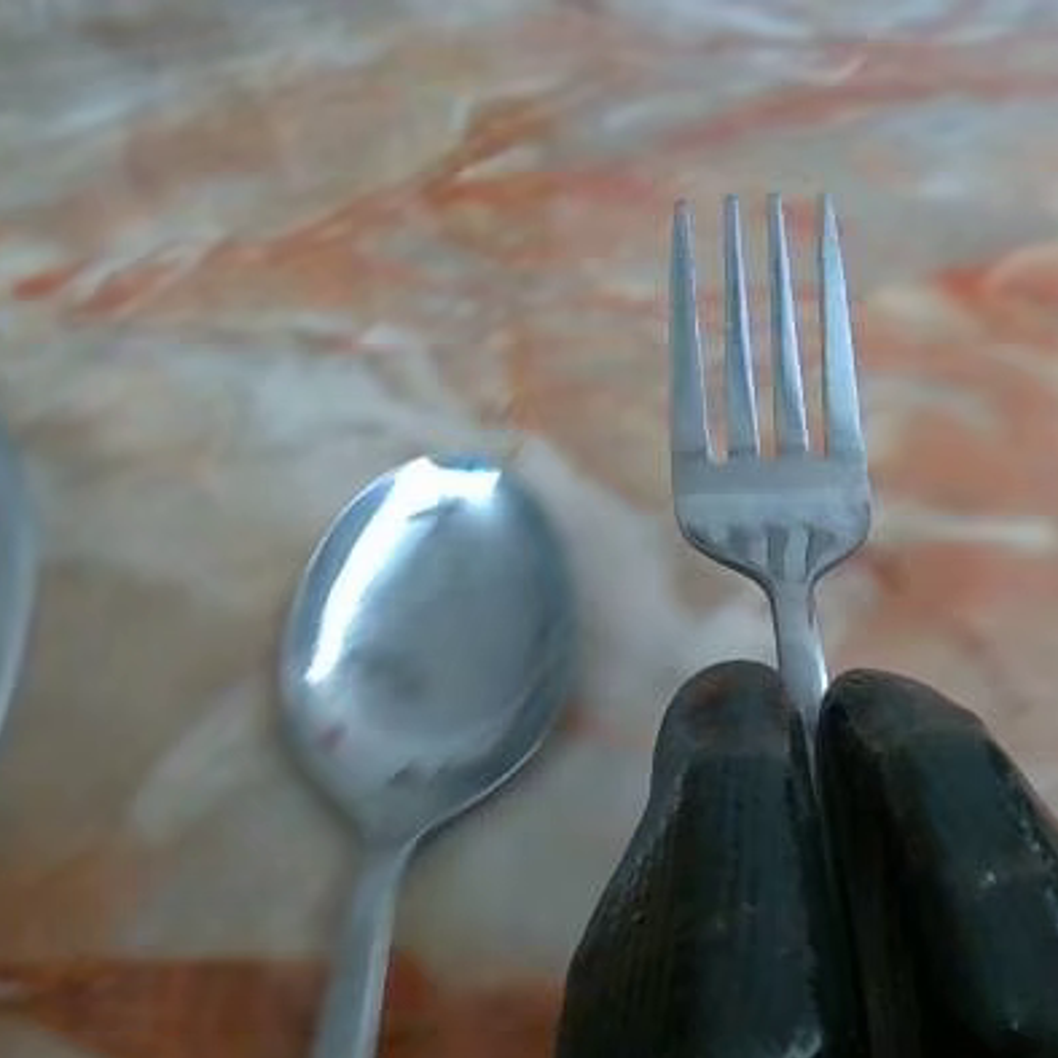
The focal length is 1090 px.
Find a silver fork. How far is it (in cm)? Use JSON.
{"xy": [777, 516], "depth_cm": 13.4}
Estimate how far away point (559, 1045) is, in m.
0.064
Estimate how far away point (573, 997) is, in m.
0.066
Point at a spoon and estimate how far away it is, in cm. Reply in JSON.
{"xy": [430, 632], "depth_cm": 13.9}
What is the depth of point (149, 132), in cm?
29.2
